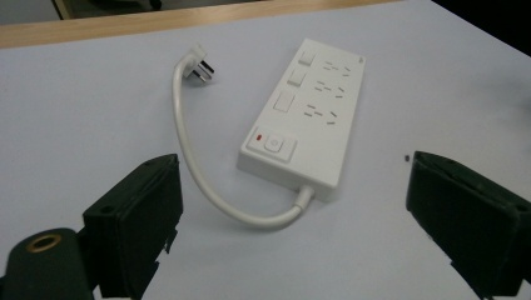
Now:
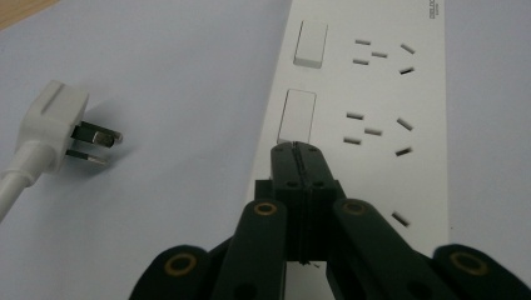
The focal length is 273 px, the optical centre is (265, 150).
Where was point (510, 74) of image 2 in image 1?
[396, 97]
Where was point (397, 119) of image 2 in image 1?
[338, 87]
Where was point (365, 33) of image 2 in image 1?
[330, 60]
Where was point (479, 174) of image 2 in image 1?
[375, 125]
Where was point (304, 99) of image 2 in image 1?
[301, 73]
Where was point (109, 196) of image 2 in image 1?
[203, 95]
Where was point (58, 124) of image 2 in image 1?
[202, 53]
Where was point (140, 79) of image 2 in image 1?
[224, 60]
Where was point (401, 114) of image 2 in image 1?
[340, 86]
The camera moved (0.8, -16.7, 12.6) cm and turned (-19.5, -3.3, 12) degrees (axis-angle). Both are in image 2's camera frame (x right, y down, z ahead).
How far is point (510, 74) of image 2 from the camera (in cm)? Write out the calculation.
Same point in image 1: (396, 97)
Lens distortion: small
With the camera's turn undone = (396, 97) rotated by (19.5, 3.3, -12) degrees = (412, -49)
Disparity in y = -49 - 74 = -123 px
Pixels from centre = -49 - 150 = -199 px
Depth = (focal length * move down - pixels from centre * move ahead) / disparity = (273 * (-16.7) - (-199) * 12.6) / (-123) = (-4559.1 - (-2507.4)) / (-123) = -2051.7 / (-123) = 16.7 cm
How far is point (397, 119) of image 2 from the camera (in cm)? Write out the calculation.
Same point in image 1: (338, 87)
Lens distortion: small
With the camera's turn undone = (338, 87) rotated by (19.5, 3.3, -12) degrees = (340, -45)
Disparity in y = -45 - 119 = -164 px
Pixels from centre = -45 - 150 = -195 px
Depth = (focal length * move down - pixels from centre * move ahead) / disparity = (273 * (-16.7) - (-195) * 12.6) / (-164) = (-4559.1 - (-2457)) / (-164) = -2102.1 / (-164) = 12.8 cm
